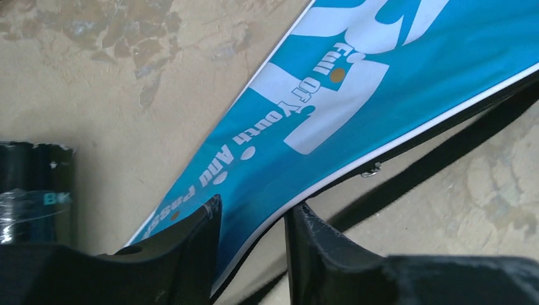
Find the left/right offset of the blue cover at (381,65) relative to the tips of the gripper. Report lengths in centimeters. Format: JSON Use signs: + is right.
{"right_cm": 8.6}
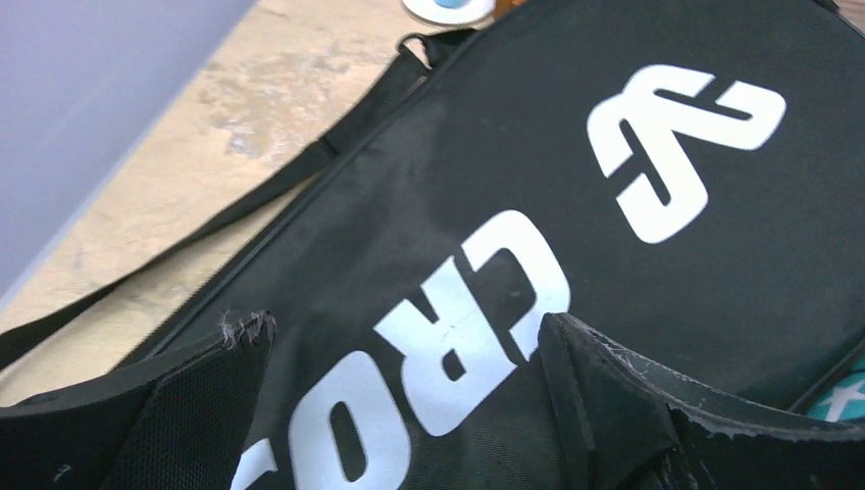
Find the left/right offset of the long black strap at (406,71) relative to the tips of the gripper. Report lengths in centimeters. Format: JSON Count right as positive.
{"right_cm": -1.1}
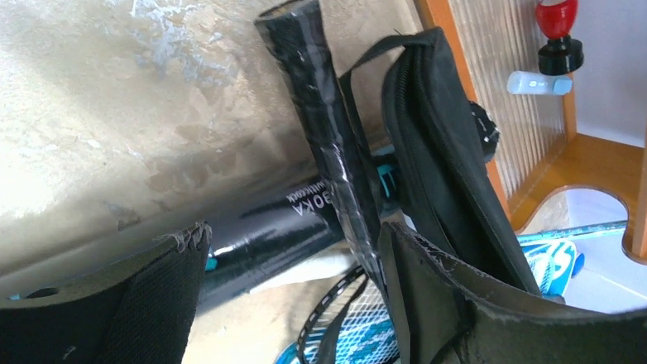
Find the left/right offset of the black racket handle relative to the tips of the gripper. Report lengths in centimeters. Format: JSON Count right as positive.
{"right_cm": -0.6}
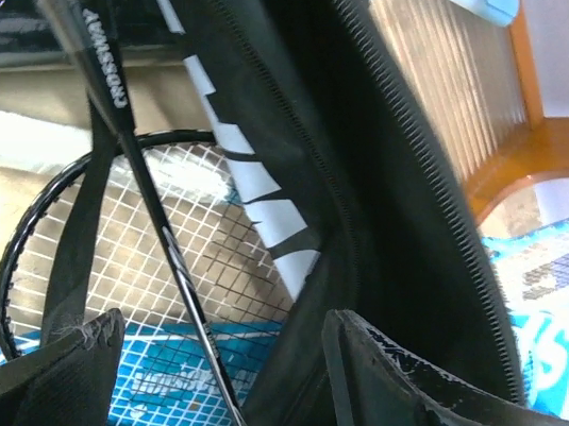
Find the left/right offset of the long black tube at (84,29) relative to the tips of the gripper. Report lengths in centimeters. Format: JSON Positive means right.
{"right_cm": -5.5}
